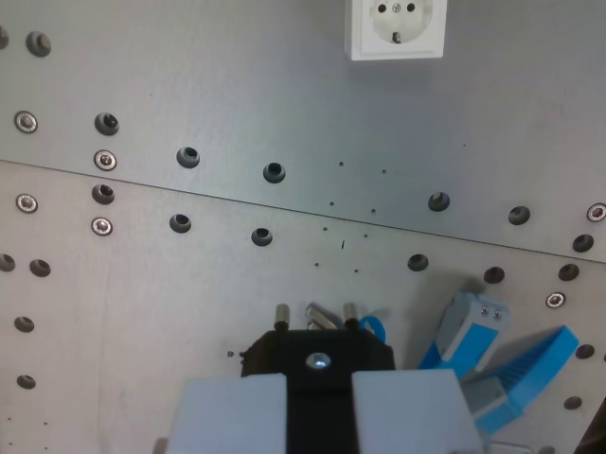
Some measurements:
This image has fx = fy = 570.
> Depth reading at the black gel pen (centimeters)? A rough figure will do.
No black gel pen in view, so I can't say.
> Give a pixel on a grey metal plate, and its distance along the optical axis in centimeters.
x=238, y=85, 44 cm
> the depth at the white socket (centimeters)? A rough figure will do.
38 cm
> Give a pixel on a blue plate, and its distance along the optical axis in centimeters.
I'd need a view that shows the blue plate, and this one doesn't.
